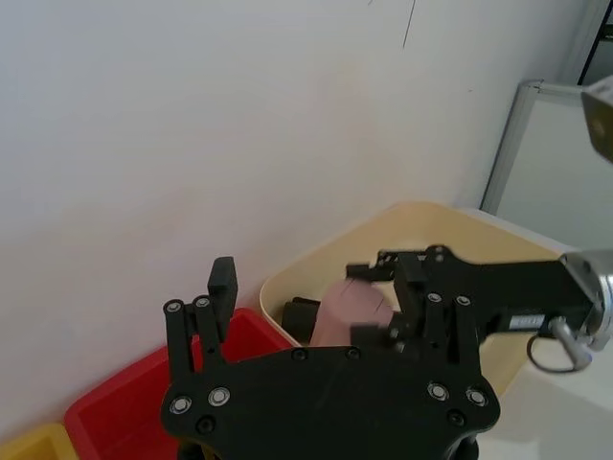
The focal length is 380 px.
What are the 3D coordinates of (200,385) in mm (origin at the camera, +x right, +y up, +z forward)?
(-32, -47, 110)

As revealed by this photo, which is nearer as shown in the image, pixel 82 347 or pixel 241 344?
pixel 82 347

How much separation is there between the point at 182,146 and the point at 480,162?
64.3 cm

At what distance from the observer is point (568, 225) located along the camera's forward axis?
766mm

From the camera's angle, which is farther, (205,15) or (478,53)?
(478,53)

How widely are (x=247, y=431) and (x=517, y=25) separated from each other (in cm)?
71.2

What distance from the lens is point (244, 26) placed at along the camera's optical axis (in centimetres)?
26.7

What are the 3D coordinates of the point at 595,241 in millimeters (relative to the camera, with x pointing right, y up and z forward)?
(573, -35, 745)

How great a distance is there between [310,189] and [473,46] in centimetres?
33.1

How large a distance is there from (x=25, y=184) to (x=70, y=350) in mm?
134

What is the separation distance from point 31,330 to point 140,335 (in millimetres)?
84

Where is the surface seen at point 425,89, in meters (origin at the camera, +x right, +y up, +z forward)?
(0.150, 0.172, 0.480)

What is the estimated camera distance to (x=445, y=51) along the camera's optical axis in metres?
0.475

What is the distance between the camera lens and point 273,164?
1.140 ft

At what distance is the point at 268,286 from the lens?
0.408 metres

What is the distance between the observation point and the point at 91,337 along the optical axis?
28.7 centimetres

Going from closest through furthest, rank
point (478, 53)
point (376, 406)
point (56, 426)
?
point (376, 406)
point (56, 426)
point (478, 53)

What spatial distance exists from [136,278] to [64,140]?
4.69 inches

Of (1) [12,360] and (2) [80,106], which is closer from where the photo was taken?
(2) [80,106]

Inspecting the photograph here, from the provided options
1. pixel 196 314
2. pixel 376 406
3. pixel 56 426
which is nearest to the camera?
pixel 376 406

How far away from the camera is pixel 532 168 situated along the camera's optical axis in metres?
0.766

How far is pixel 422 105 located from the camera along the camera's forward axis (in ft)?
1.616

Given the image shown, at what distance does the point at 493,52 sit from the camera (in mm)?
573
